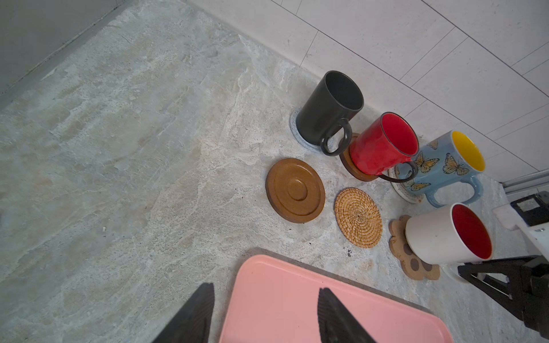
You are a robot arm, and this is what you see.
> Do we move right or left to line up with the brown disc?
right
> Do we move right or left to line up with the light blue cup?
right
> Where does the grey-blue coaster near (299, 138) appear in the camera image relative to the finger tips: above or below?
above
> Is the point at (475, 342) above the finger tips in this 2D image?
no
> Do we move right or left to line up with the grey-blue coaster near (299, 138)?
right
